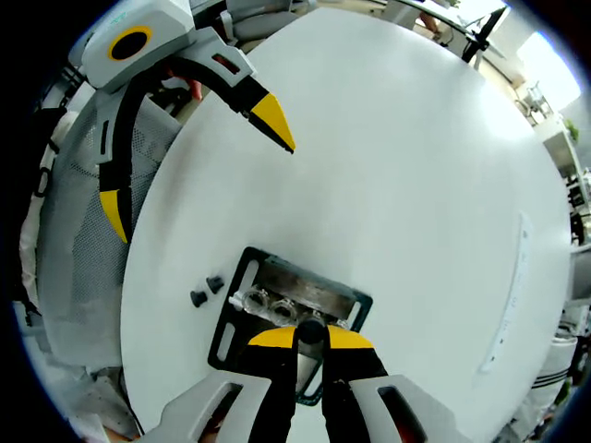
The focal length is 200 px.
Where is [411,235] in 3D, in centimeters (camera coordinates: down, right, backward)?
(0.2, 11.7, -19.4)

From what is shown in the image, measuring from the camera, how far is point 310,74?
0.728 feet

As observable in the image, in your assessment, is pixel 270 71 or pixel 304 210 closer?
pixel 304 210

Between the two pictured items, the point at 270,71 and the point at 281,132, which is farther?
the point at 270,71

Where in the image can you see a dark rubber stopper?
[312,330]

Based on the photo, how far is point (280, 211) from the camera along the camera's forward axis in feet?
0.650

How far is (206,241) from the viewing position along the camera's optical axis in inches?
7.69

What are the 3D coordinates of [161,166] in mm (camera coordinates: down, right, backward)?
(-94, -200, -207)

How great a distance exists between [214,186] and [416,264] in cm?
24.4

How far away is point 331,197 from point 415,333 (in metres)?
0.186

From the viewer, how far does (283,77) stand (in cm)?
22.1

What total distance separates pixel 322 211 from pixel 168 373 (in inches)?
12.21

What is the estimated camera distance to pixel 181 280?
0.191 m

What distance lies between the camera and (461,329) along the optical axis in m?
0.179

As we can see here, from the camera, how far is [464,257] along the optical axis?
0.625 ft

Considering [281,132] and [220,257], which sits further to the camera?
[220,257]

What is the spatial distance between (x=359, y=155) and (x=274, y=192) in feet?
0.344

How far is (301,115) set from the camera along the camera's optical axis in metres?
0.212
